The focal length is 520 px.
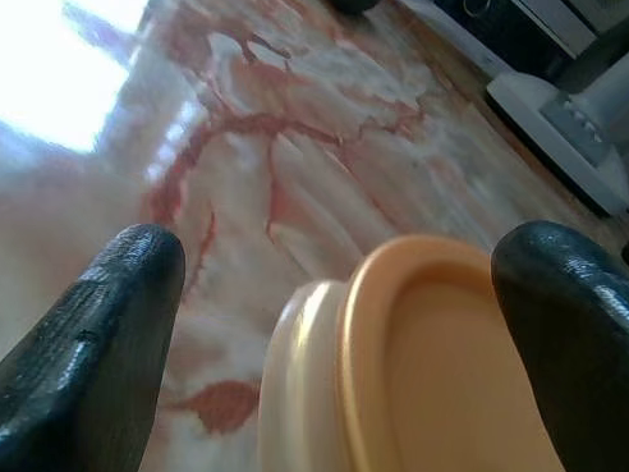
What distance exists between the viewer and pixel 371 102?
1.227 ft

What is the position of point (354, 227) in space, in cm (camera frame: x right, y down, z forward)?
(1.9, -0.4, 25.2)

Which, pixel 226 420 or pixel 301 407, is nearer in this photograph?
pixel 301 407

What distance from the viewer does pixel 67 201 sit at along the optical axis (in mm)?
155

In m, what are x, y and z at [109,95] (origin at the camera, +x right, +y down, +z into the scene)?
(-0.080, -0.055, 0.199)

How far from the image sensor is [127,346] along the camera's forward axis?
70 mm

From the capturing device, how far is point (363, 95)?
0.374 meters

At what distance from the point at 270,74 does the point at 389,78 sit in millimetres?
172

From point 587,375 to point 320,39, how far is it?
362 millimetres

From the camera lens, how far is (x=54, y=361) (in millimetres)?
61

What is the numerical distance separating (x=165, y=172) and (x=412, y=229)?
14.8 centimetres

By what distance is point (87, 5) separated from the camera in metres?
0.228

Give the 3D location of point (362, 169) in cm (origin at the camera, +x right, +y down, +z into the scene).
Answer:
(2.7, -3.8, 29.7)

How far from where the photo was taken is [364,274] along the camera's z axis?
0.118 meters

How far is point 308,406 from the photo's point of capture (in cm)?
9.8

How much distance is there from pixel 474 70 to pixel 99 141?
25.79 inches

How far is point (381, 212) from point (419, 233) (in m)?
0.030

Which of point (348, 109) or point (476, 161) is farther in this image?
point (476, 161)

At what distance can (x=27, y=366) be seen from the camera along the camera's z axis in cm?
6.0

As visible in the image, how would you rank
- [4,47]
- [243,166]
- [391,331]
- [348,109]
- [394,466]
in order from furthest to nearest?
[348,109] → [243,166] → [4,47] → [391,331] → [394,466]

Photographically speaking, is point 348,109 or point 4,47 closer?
point 4,47

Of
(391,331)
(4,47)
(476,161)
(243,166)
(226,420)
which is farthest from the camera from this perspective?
(476,161)
